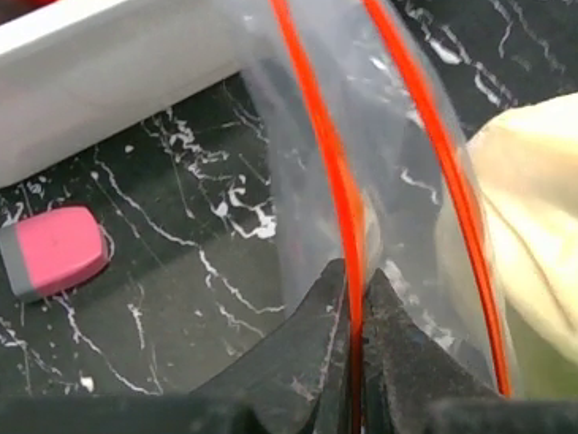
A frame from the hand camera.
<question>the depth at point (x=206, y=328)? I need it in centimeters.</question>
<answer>40.3 cm.</answer>
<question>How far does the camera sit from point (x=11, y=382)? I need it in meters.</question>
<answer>0.392 m.</answer>
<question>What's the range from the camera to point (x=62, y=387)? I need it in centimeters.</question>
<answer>39.1 cm.</answer>
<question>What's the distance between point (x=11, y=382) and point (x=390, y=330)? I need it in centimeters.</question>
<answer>33.9 cm.</answer>
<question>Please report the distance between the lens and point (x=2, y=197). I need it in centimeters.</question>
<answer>43.6 cm.</answer>
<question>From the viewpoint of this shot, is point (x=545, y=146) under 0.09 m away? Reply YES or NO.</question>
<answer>NO.</answer>
